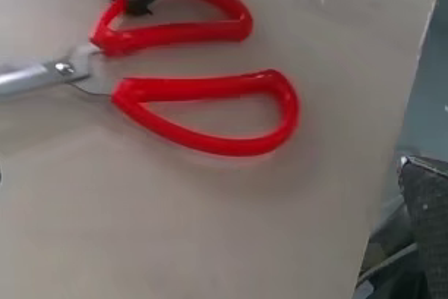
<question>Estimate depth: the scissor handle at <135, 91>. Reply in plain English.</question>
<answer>From the lens, the scissor handle at <135, 91> is about 234 mm away.</answer>
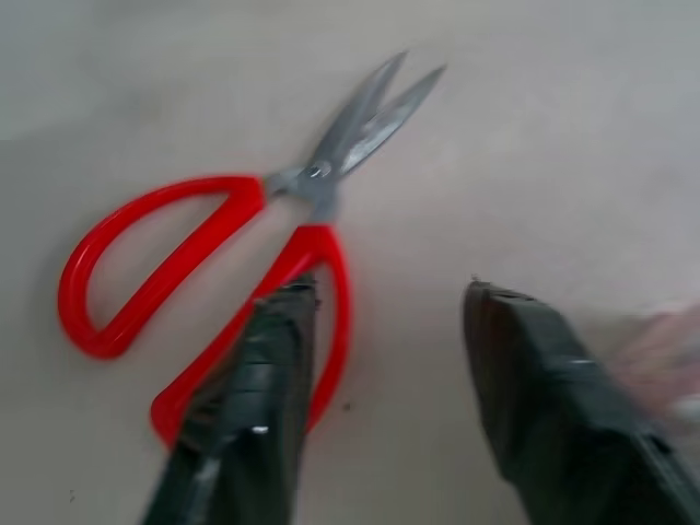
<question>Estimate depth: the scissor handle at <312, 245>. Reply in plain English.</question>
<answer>From the lens, the scissor handle at <312, 245> is about 140 mm away.</answer>
